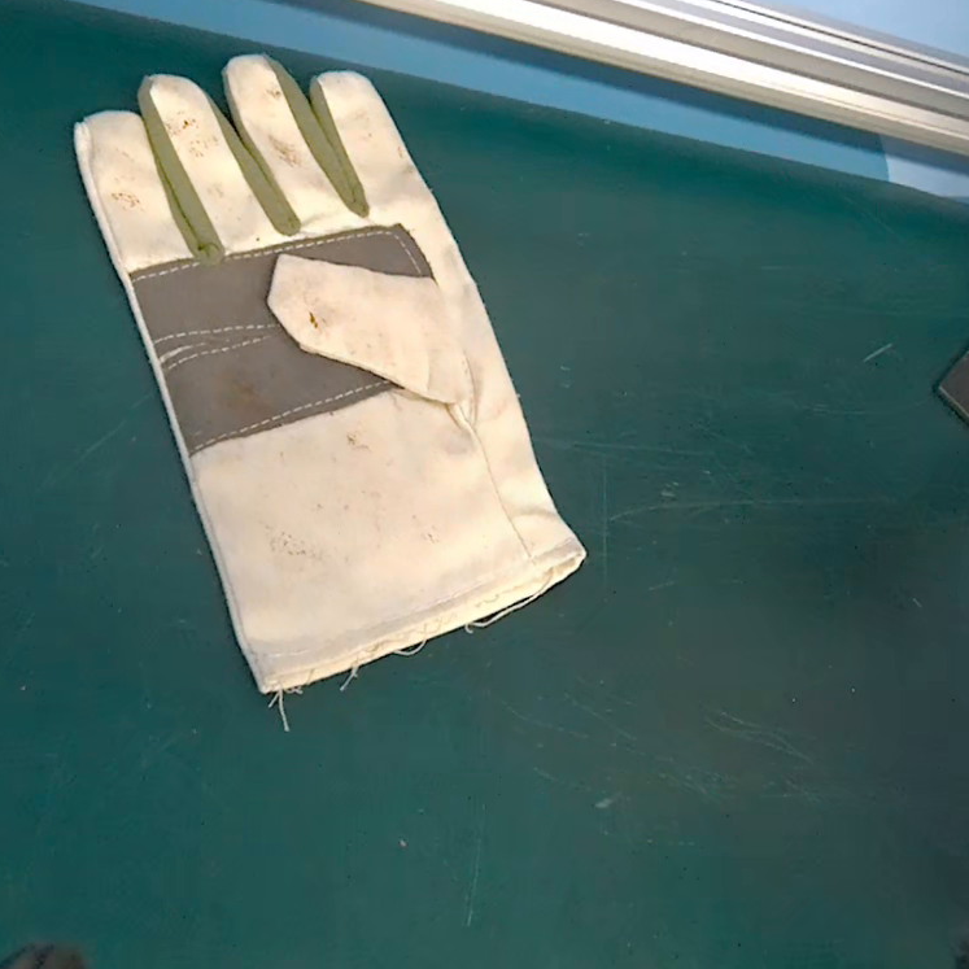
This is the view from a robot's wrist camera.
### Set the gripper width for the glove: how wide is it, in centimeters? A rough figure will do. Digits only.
13

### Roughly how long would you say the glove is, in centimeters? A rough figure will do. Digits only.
22

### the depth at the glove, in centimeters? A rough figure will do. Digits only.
32

